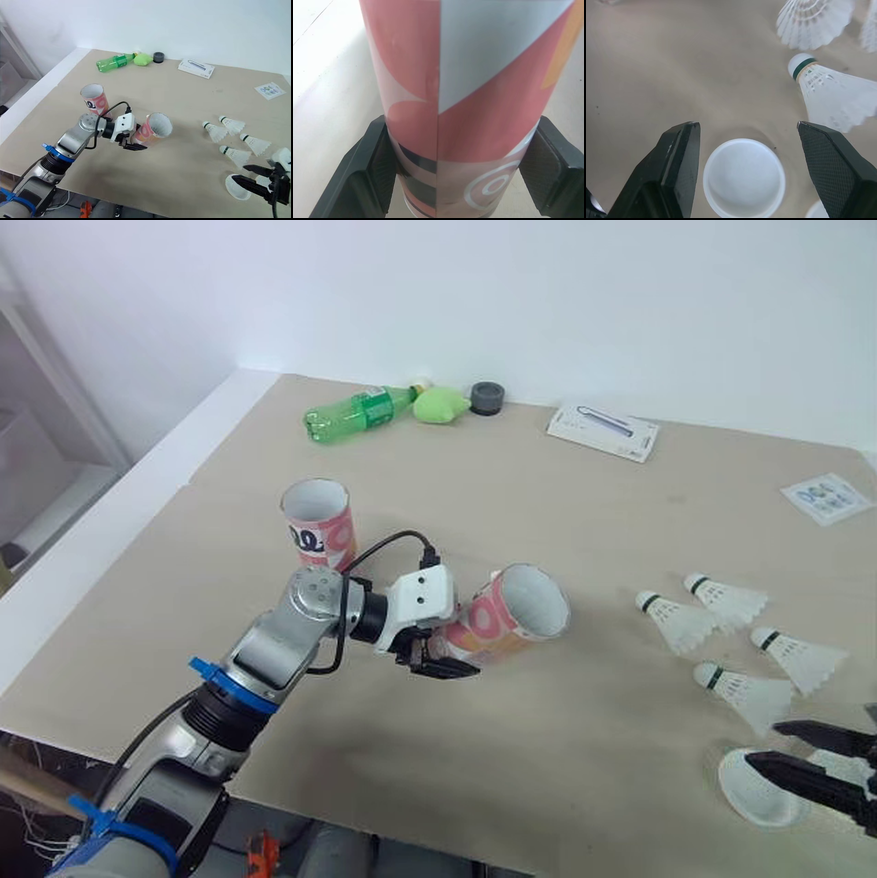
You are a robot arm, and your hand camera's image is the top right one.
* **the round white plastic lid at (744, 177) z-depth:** 6 inches
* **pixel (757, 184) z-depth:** 6 inches
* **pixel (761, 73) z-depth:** 8 inches
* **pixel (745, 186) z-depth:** 6 inches
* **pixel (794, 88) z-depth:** 7 inches
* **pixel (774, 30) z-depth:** 8 inches
